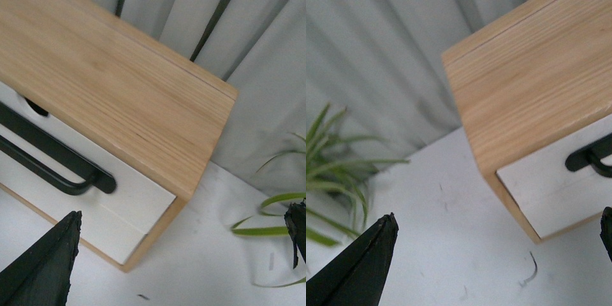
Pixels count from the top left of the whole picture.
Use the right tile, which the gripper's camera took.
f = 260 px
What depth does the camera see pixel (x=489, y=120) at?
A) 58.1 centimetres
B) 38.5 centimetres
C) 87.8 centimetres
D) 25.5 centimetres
D)
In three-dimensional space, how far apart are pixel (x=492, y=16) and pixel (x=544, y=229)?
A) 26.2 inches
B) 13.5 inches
B)
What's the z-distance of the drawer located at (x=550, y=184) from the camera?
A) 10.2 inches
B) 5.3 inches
A)
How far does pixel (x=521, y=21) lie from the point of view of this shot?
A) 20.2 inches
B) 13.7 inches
B)
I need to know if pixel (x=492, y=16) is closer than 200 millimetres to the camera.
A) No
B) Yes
A)
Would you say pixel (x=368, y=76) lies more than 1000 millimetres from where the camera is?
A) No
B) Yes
A)
